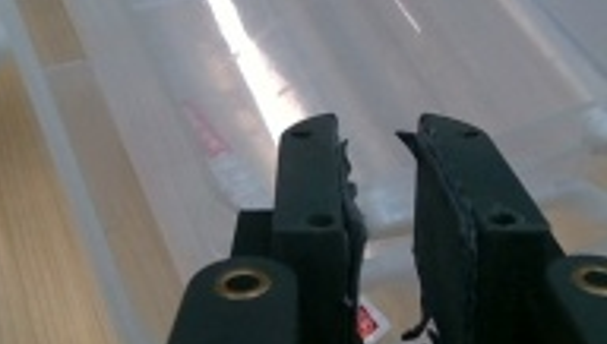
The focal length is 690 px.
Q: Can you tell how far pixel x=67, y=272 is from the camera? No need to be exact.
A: I'd say 25 cm.
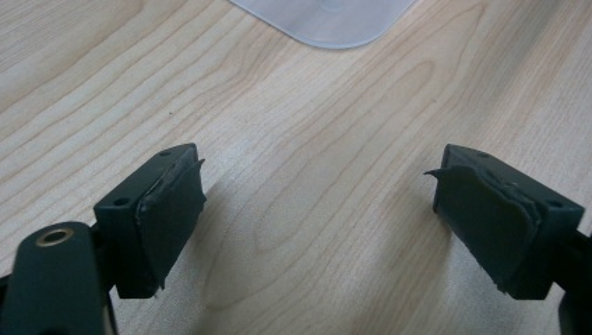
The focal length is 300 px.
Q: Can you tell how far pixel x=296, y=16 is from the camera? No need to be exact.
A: I'd say 14 cm.
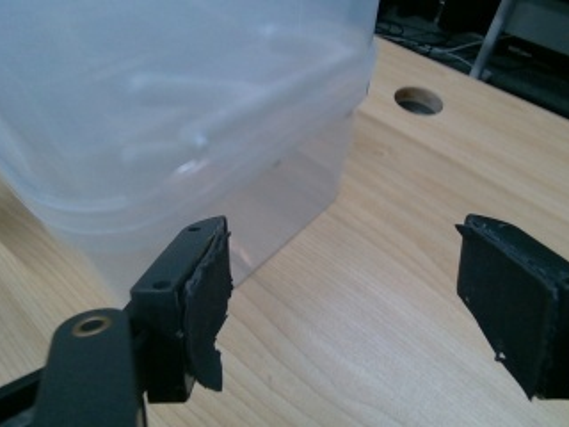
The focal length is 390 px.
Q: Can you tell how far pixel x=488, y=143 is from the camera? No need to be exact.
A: I'd say 34 cm.
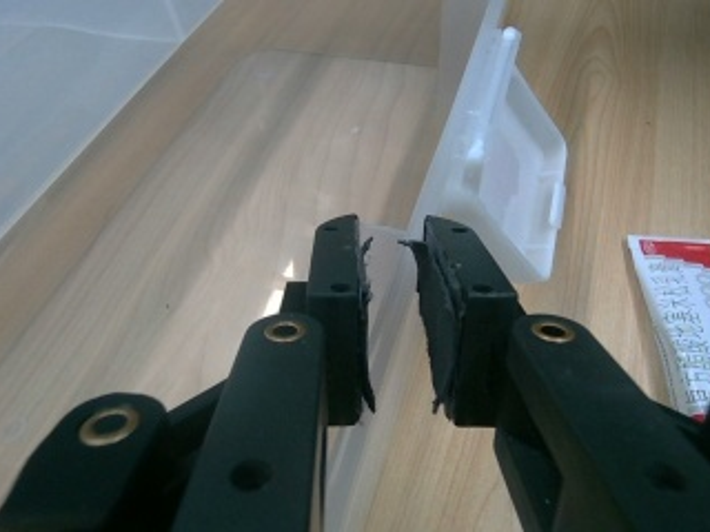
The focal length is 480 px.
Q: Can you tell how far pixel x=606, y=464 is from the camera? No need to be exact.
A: I'd say 5 cm.
